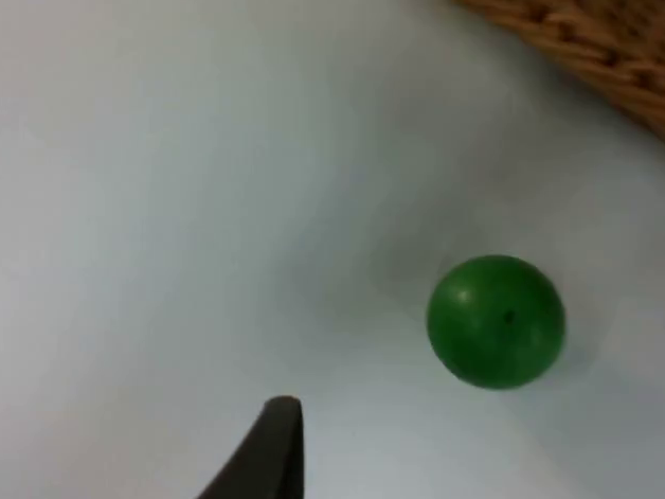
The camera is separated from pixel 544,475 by 22 centimeters.
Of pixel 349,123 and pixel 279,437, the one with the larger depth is pixel 349,123.
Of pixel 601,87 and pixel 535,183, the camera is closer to pixel 601,87.
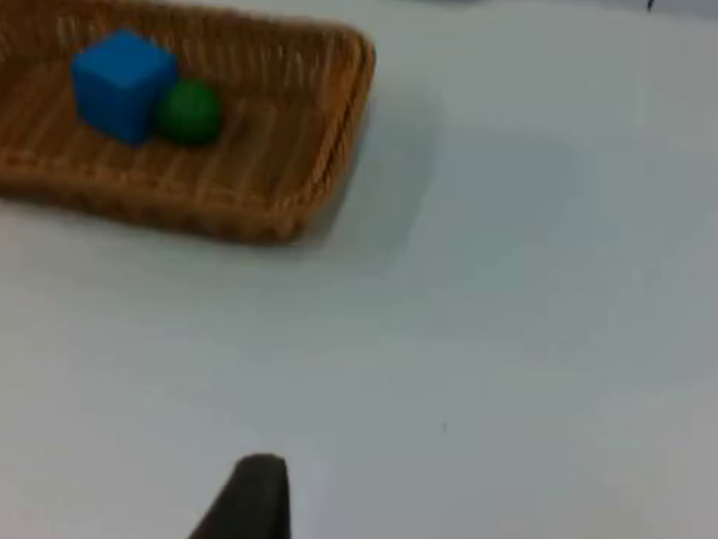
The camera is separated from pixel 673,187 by 63 centimeters.
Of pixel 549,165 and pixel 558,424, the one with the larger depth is pixel 549,165.
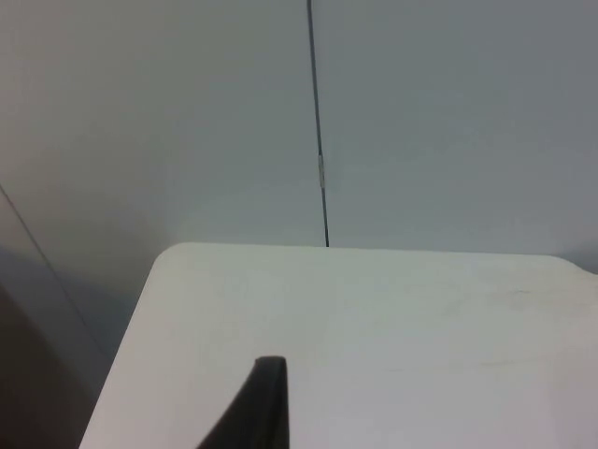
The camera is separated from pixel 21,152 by 64 centimeters.
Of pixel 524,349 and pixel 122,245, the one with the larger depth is pixel 122,245.
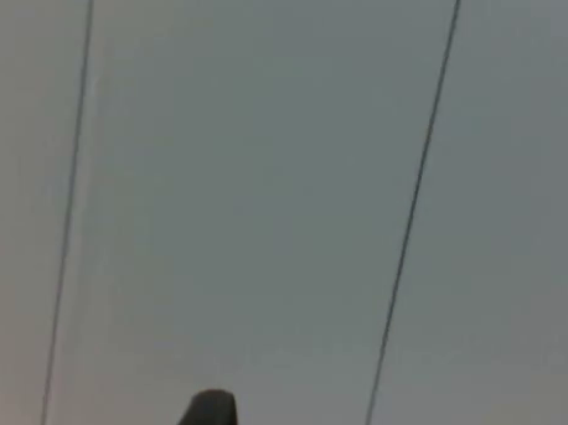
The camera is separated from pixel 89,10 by 85 centimeters.
